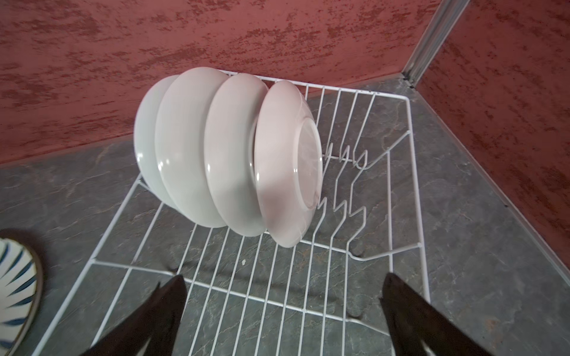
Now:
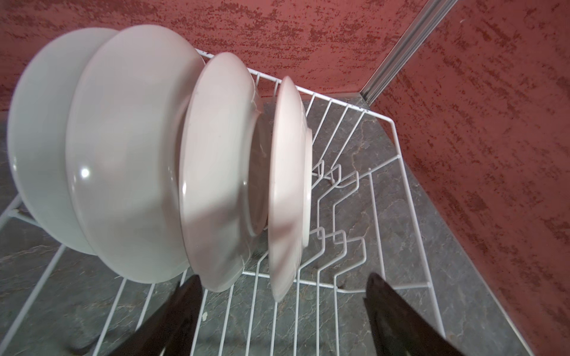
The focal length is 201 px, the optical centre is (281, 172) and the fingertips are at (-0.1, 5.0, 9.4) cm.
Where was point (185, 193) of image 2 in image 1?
[209, 170]
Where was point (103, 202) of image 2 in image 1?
[177, 179]
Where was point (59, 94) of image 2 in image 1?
[153, 120]
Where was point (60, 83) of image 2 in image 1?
[153, 114]
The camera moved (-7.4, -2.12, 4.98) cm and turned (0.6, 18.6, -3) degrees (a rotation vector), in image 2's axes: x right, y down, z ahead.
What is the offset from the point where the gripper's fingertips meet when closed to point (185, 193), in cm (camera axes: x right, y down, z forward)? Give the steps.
Same point in image 1: (209, 170)
Lens distortion: small
Corrected for the turn = (209, 170) rotated by (-0.6, -18.6, 3) degrees = (122, 165)
Parallax in x = 122 − 185 = -63 px
Pixels from centre = 122 − 281 = -159 px
Depth = (focal length × move right − pixels from centre × move ahead) ÷ parallax = (201 × (-7.4) − (-159) × 4.98) ÷ (-63) = (-1487.4 − (-791.82)) ÷ (-63) = -695.58 ÷ (-63) = 11.0 cm
Right of the camera = (x − centre x) × depth ÷ focal length = (185 − 281) × 11.0 ÷ 201 = -5.3 cm
Down from the camera = (y − centre y) × depth ÷ focal length = (193 − 172) × 11.0 ÷ 201 = 1.1 cm
From the fingertips = (right, down, depth) − fingertips = (-5.3, 1.1, 11.0) − (-0.1, 5.0, 9.4) = (-5.2, -3.9, 1.6) cm
Would closing now pinch that exact spot? no
